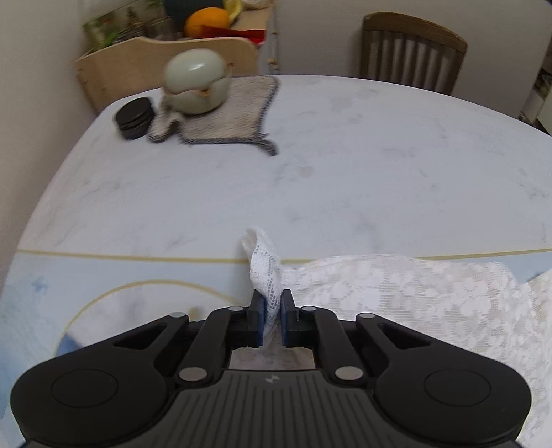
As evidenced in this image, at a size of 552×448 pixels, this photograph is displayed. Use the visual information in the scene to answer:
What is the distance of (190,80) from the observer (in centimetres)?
28.8

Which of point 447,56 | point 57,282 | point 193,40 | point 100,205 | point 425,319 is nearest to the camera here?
point 425,319

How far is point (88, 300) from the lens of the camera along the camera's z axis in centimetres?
20.6

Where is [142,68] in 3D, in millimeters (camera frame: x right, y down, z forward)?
(-242, -290, 387)

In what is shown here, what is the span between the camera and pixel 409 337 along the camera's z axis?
76 mm

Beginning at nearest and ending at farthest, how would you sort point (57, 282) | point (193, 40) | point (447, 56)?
point (57, 282) → point (193, 40) → point (447, 56)

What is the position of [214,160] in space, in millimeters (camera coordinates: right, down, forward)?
(-70, -72, 293)

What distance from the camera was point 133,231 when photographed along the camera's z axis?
0.247 m

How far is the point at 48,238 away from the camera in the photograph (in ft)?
0.817

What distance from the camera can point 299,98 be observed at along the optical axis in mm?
359

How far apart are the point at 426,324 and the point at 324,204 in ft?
0.469

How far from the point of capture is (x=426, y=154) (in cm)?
29.0

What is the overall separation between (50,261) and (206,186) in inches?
8.43

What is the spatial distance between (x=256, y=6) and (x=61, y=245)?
0.860 m

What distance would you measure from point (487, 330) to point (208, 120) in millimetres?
385

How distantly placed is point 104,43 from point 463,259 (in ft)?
2.218

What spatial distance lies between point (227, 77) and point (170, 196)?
18.1 centimetres

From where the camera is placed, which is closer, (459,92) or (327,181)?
(327,181)

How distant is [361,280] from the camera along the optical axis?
0.178m

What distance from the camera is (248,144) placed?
0.306 m

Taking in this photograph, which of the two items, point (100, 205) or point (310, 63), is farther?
point (310, 63)

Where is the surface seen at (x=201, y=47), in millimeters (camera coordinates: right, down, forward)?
(-121, -293, 361)

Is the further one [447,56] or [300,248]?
[447,56]
